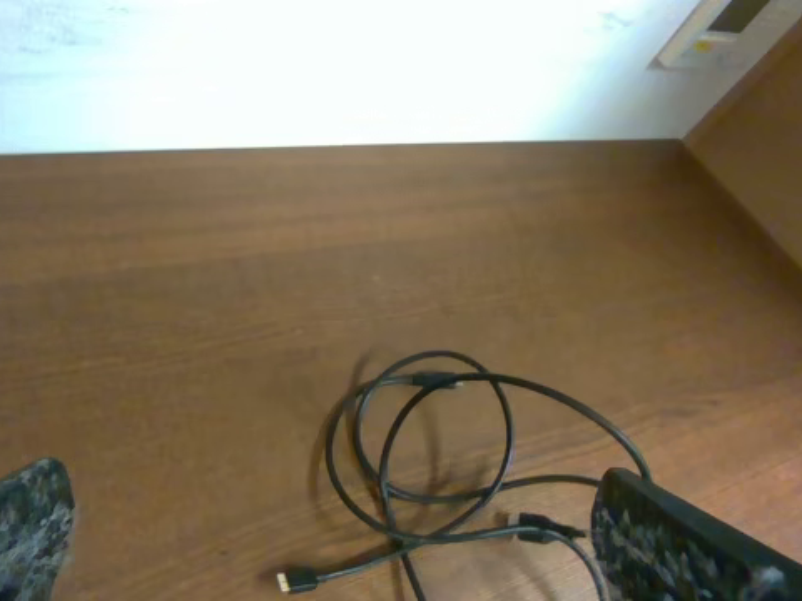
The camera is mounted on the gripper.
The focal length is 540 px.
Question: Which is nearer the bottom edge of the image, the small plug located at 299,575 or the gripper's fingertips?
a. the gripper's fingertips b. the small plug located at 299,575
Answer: b

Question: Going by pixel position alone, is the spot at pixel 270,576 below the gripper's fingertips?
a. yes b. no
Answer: a

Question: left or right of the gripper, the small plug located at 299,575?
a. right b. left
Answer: b

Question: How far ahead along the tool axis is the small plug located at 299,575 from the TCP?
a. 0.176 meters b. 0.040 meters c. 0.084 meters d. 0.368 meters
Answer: a

